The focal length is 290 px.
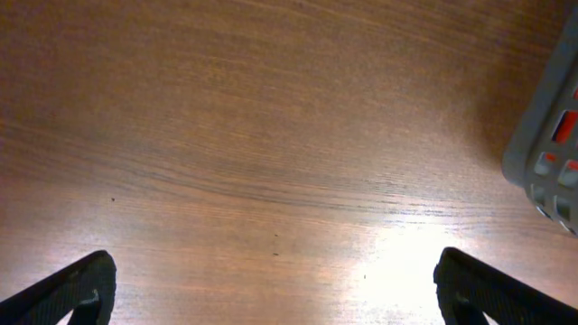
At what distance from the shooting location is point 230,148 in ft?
0.839

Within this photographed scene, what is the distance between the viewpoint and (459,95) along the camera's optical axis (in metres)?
0.267

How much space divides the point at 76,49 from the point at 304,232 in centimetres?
24.5

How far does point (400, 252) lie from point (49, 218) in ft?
1.116

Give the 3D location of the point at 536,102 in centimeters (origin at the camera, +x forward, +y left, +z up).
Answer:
(26.8, -22.9, 5.6)

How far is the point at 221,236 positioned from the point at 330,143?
0.137 metres

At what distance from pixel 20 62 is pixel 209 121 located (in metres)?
0.142

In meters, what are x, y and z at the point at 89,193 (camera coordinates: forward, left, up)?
(0.252, 0.174, -0.026)

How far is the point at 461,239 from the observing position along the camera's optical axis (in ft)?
1.055

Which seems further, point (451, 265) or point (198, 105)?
point (198, 105)

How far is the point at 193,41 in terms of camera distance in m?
0.226

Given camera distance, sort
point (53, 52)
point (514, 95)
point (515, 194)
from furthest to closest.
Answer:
point (515, 194), point (514, 95), point (53, 52)

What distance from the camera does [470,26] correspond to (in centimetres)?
24.9

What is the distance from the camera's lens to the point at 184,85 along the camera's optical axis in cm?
23.5

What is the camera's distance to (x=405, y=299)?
339 mm

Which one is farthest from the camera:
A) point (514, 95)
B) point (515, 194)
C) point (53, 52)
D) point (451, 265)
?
point (515, 194)

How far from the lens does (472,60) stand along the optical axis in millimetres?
259

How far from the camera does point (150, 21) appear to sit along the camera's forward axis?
8.56 inches

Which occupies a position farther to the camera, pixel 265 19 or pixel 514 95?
pixel 514 95

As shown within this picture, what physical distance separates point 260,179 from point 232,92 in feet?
0.264

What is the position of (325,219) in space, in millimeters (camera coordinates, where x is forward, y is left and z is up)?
(291, -35, -56)

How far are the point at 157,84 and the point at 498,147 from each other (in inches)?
12.72

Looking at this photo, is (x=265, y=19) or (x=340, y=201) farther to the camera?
(x=340, y=201)
